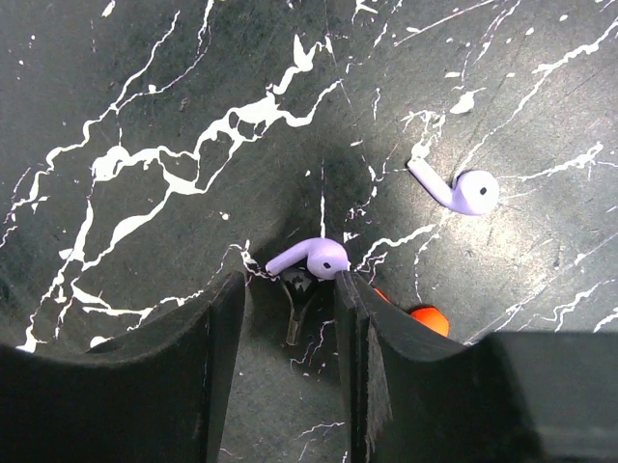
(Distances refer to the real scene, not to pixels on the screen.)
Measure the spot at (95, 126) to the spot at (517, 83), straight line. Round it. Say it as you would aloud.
Seventeen centimetres.

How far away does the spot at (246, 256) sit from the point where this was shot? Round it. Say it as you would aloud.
Sixteen centimetres.

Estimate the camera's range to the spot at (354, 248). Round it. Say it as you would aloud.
Fifteen centimetres.

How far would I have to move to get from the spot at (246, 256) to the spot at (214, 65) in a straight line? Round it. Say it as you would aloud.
Eight centimetres.

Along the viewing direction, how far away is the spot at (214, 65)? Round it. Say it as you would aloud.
Fifteen centimetres.

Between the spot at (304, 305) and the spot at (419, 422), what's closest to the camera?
The spot at (419, 422).

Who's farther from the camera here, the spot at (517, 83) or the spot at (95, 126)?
The spot at (95, 126).

